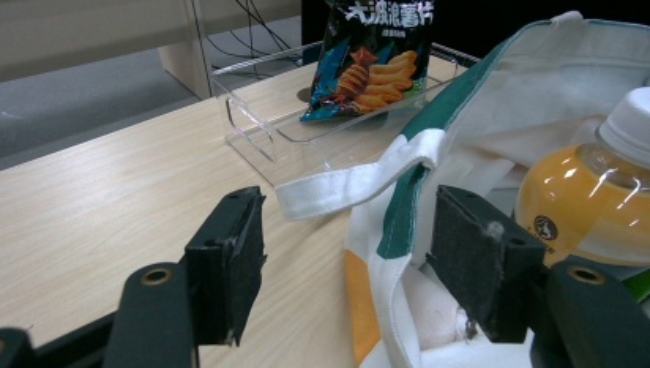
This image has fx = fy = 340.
Operator: Is the camera closer to the white handle strap @ (358, 182) than to pixel (587, 70)? (yes/no)
Robot: yes
Operator: depth of pixel (171, 196)
Measure in metres.
Robot: The estimated depth of pixel (171, 196) from the camera is 0.317 m.
Operator: Say the depth of pixel (452, 240). Measure in metres.
Robot: Measured from the camera, pixel (452, 240) is 0.092 m away.
Operator: Need the farther of pixel (221, 101) and pixel (179, 21) from the camera.
Robot: Between pixel (221, 101) and pixel (179, 21), the object deeper in the scene is pixel (179, 21).
Operator: Give me the direct distance from pixel (179, 21) to the white handle strap @ (358, 182). Measure in metres.
Robot: The Euclidean distance from pixel (179, 21) to the white handle strap @ (358, 182) measures 1.530 m.
Operator: Camera distance of pixel (185, 93) in metres?
Robot: The camera sees pixel (185, 93) at a depth of 1.778 m.
Operator: distance camera pixel (379, 82)
Measure in metres.
Robot: The camera's distance to pixel (379, 82) comes out to 0.366 m.
